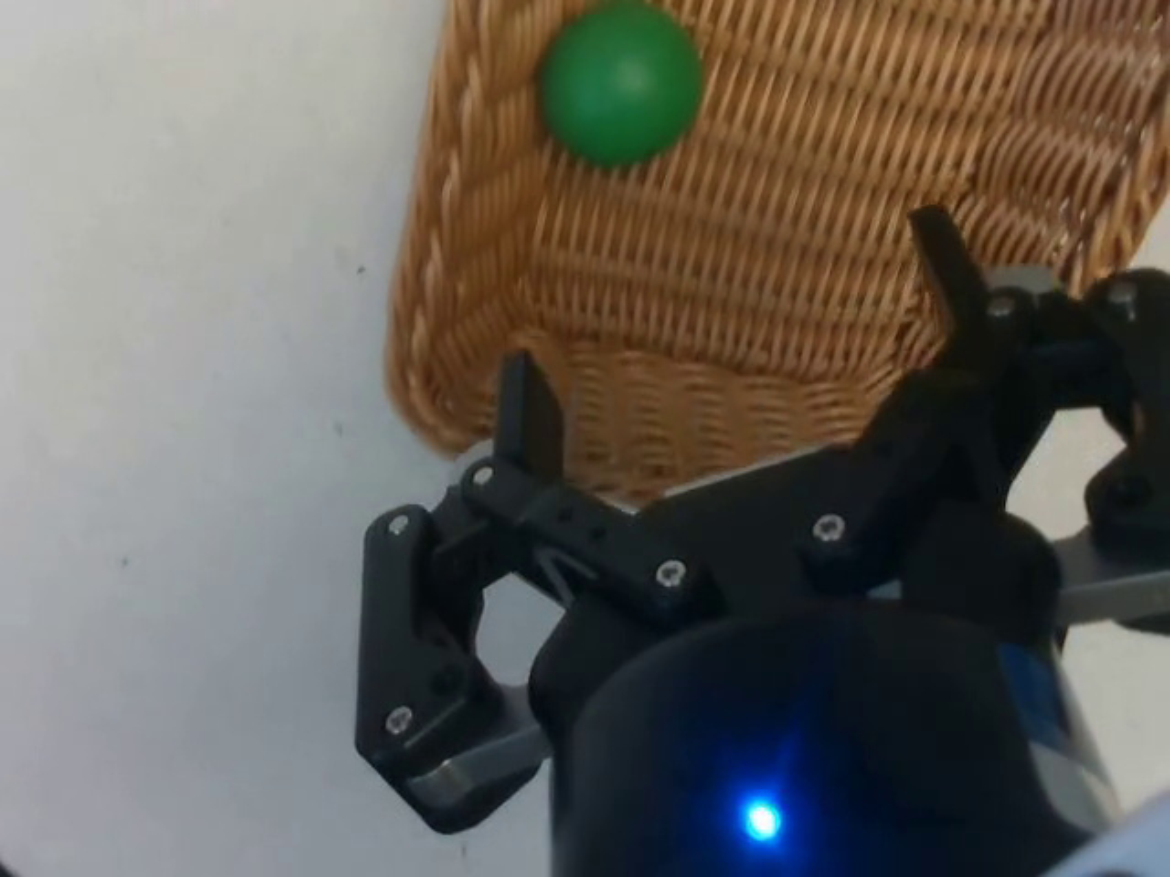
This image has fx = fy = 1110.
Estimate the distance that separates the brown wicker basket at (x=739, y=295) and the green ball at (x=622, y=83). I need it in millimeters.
86 millimeters
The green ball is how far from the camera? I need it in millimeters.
300 millimeters
